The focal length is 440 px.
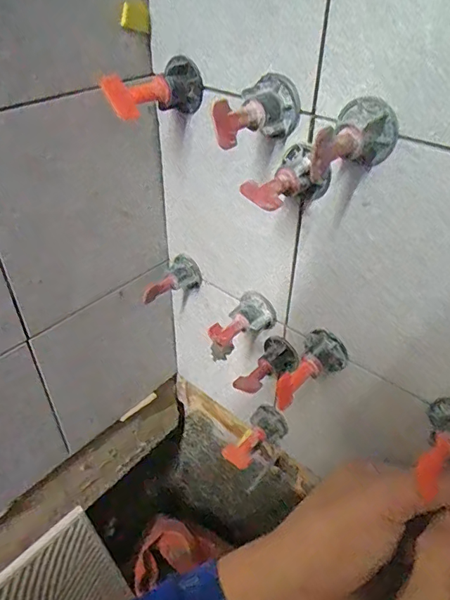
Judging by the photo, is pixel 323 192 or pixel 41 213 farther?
pixel 41 213

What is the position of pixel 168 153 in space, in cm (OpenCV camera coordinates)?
(-4.1, -10.7, 32.4)

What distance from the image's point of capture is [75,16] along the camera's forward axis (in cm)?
20.3

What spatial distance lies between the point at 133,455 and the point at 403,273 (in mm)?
376

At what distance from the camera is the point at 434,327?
0.820ft

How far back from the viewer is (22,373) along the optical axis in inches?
12.55

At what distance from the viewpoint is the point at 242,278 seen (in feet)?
1.123

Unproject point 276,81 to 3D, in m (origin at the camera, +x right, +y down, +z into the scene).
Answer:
(0.027, -0.116, 0.235)

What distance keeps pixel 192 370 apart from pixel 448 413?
0.255 metres

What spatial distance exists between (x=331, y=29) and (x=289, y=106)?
4.1 centimetres

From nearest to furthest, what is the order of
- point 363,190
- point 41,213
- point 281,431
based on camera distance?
1. point 363,190
2. point 41,213
3. point 281,431

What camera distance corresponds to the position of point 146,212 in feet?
1.152

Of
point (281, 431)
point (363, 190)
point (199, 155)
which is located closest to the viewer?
point (363, 190)

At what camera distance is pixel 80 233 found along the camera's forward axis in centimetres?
31.5

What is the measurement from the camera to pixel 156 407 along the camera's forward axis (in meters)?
0.490

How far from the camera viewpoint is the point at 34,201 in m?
0.274

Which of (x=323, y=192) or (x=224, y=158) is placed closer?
(x=323, y=192)

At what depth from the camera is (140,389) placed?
449mm

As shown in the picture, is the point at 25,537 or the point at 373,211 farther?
the point at 25,537

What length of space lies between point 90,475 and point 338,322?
30.7cm

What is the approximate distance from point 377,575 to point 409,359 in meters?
0.121

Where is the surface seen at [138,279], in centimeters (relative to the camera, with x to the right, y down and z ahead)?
(-7.4, -1.8, 37.6)

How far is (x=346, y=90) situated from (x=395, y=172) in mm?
47
